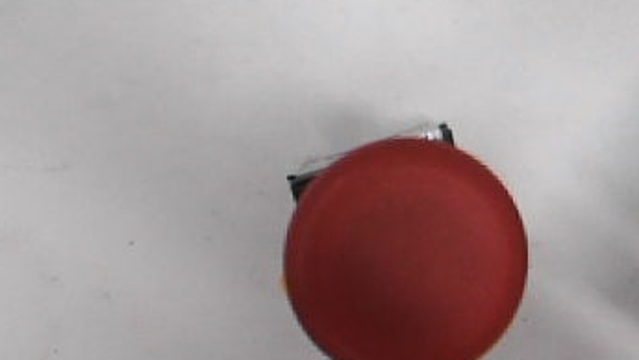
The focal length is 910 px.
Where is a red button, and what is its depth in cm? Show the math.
Position in the image: (406, 244)
Edges: (286, 259), (526, 259)
Size in the image = 526 − 286 = 240 px
Physical size ≈ 3.8 cm
Distance = focal length × physical size / size in the image = 910 × 3.8 / 240 = 14.4 cm
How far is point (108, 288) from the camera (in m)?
0.210
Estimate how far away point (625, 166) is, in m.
0.217
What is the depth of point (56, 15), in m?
0.199
